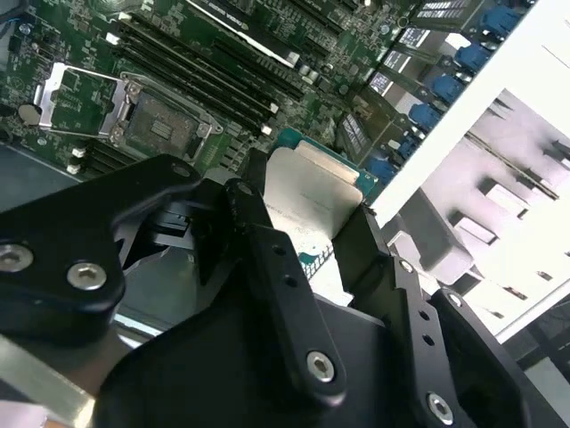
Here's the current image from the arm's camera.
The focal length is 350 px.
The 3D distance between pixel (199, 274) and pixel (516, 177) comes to 389 mm.
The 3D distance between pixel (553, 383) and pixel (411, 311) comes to 2047 mm.
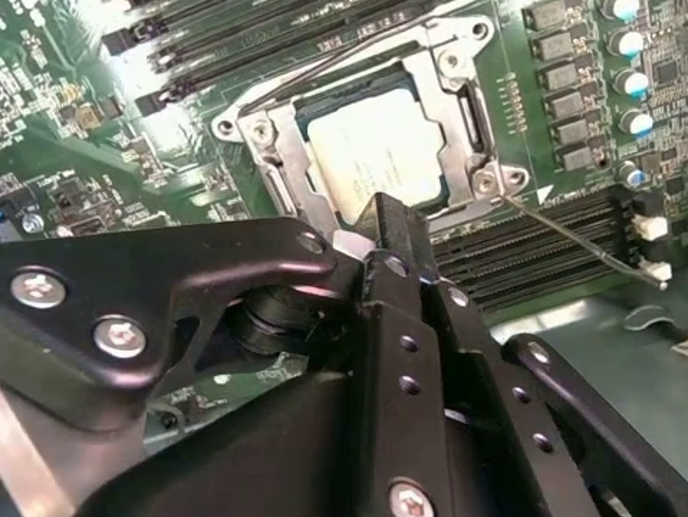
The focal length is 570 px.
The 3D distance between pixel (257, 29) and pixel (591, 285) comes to 167 mm.
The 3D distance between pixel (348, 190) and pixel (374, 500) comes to 158 mm.
